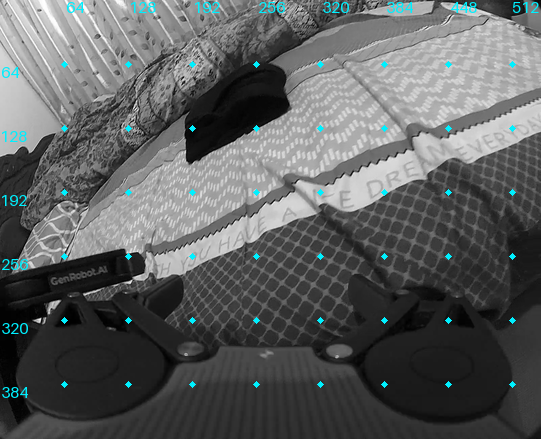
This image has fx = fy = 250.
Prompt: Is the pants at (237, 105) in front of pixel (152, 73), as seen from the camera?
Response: yes

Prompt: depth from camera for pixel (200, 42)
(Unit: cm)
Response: 79.4

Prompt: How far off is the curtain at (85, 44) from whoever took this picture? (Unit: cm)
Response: 85.2

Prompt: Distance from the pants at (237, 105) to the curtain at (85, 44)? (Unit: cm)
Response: 127.6

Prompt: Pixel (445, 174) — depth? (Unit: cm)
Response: 15.8

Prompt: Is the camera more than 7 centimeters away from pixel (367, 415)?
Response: no

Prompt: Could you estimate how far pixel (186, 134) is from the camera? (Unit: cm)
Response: 44.8

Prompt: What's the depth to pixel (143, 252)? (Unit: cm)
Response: 34.3

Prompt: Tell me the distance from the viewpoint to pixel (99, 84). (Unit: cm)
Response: 105.7

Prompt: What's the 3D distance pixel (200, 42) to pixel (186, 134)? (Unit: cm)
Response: 63.8

